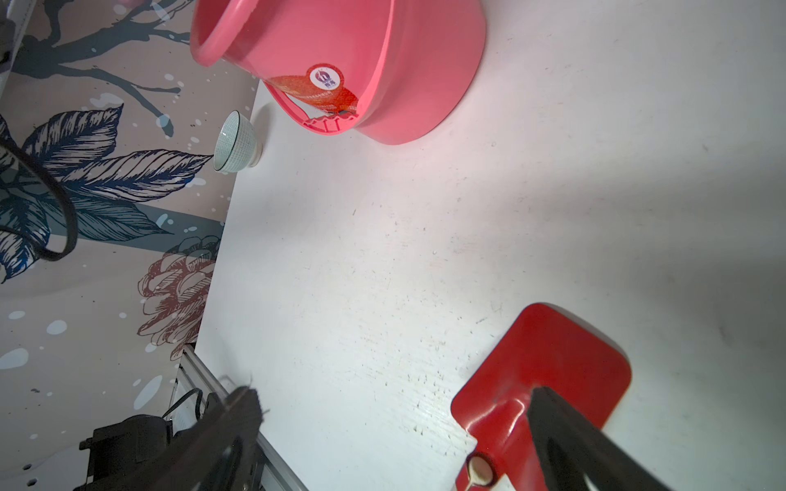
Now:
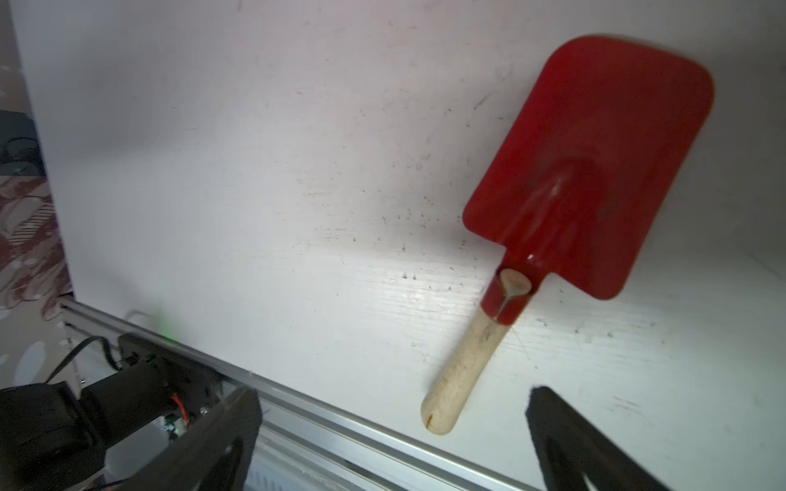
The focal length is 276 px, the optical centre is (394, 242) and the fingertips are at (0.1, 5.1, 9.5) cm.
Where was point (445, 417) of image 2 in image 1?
out of view
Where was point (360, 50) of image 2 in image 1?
[413, 261]
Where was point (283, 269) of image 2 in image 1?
[334, 386]
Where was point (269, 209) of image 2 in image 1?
[337, 338]
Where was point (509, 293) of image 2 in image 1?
[472, 480]
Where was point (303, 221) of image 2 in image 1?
[356, 356]
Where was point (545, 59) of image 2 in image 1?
[520, 309]
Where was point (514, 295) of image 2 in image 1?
[476, 483]
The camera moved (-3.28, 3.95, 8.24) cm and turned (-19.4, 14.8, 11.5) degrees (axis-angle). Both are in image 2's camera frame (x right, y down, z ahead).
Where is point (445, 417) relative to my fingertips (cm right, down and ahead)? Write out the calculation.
In image 1: out of view, so can't triangulate
Estimated depth ≈ 15.7 cm
Right of the camera ≈ 2.9 cm
Down from the camera ≈ 9.3 cm
Offset = (right, down, depth) − fingertips = (2.9, 9.3, 15.7) − (0.1, 5.1, 9.5) = (2.8, 4.2, 6.2) cm
Between the fingers? no
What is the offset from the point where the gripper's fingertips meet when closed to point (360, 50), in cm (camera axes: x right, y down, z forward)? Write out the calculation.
In image 1: (413, 261)
Lens distortion: small, but non-square pixels can throw off triangulation
Estimated depth ≈ 16.4 cm
Right of the camera ≈ -2.0 cm
Down from the camera ≈ -10.6 cm
Offset = (right, down, depth) − fingertips = (-2.0, -10.6, 16.4) − (0.1, 5.1, 9.5) = (-2.1, -15.7, 6.9) cm
Between the fingers? no
